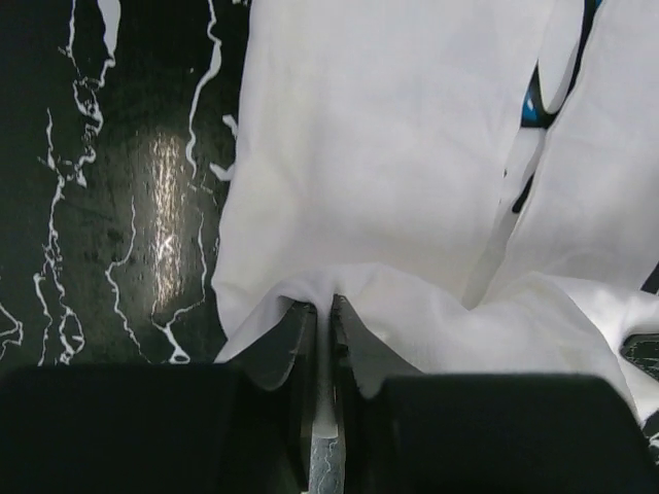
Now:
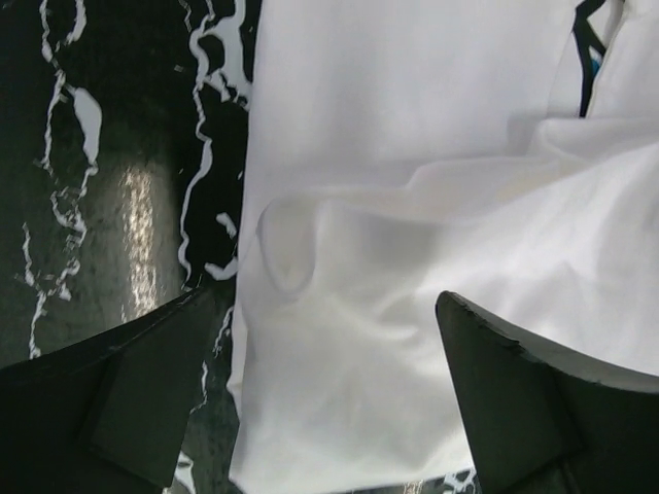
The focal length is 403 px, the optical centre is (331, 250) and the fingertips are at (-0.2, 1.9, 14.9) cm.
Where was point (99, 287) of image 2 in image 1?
[112, 177]
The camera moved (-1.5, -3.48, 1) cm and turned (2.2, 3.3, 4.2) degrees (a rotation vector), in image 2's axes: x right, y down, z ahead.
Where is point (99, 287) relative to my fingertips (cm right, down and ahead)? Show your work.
Same point in image 1: (112, 177)
Lens distortion: small
Without the rotation = (112, 177) rotated by (-2.2, -3.3, -4.2) degrees = (78, 208)
Parallax in y = 208 - 287 = -79 px
Pixels from centre = 208 - 250 = -42 px
Depth = (focal length · move down - pixels from centre · move ahead) / parallax = (403 · (-3.48) - (-42) · 1) / (-79) = (-1402.44 - (-42)) / (-79) = -1360.44 / (-79) = 17.2 cm
Right of the camera = (x - centre x) · depth / focal length = (99 - 331) · 17.2 / 403 = -9.9 cm
Down from the camera = (y - centre y) · depth / focal length = (287 - 250) · 17.2 / 403 = 1.6 cm
From the fingertips = (right, down, depth) - fingertips = (-9.9, 1.6, 17.2) - (-0.2, 1.9, 14.9) = (-9.7, -0.3, 2.3) cm
Between the fingers? no
